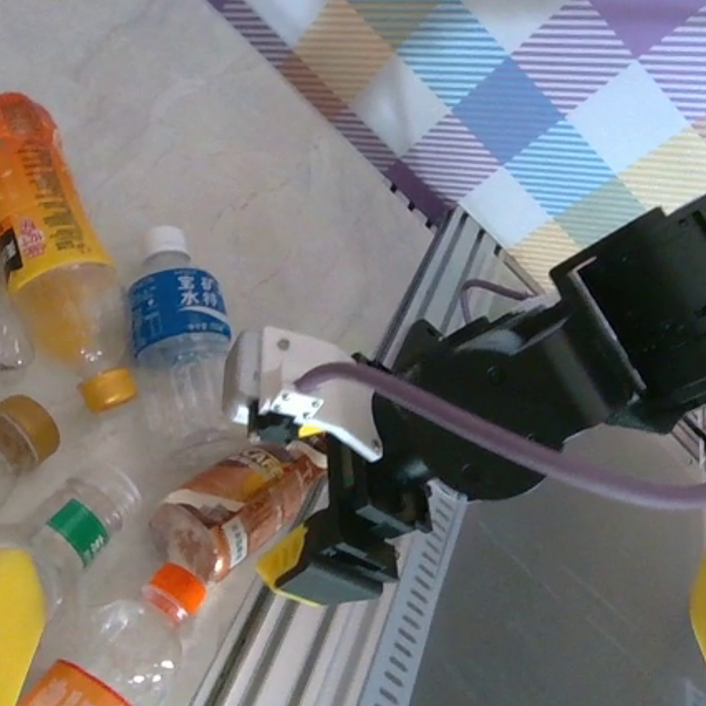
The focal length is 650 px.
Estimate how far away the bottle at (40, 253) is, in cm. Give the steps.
True size: about 5.4 cm
Opposite edges: (4, 269), (93, 232)
Size in pixels = sqrt((93 - 4)^2 + (269 - 232)^2) = 96 px
Depth = focal length * true size / size in pixels = 650 * 5.4 / 96 = 36.6 cm
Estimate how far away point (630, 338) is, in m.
0.276
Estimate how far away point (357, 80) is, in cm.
74.3
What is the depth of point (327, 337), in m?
0.567
